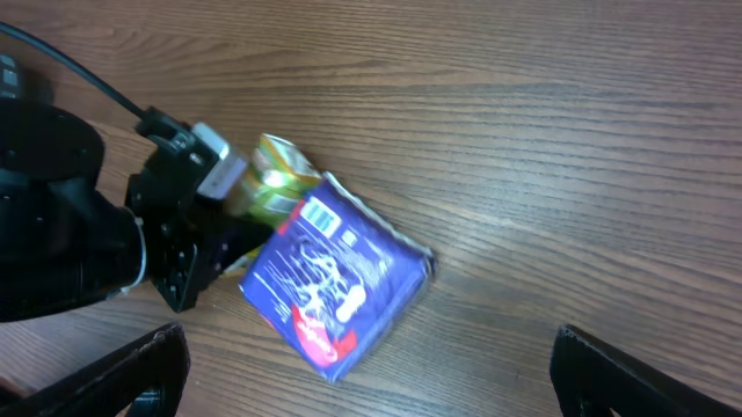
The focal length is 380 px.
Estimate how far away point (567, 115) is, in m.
0.307
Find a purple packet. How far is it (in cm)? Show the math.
Location: (339, 272)
Endpoints: (277, 230), (390, 324)
Span in the image = √((390 - 277)² + (324 - 230)²) = 147 px
True span ≈ 12.0 cm
Depth = focal length · true span / span in the image = 380 · 12.0 / 147 = 31.0 cm
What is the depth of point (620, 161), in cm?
29.2
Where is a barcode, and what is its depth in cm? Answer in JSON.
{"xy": [318, 214], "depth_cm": 30.7}
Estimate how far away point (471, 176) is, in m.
0.326
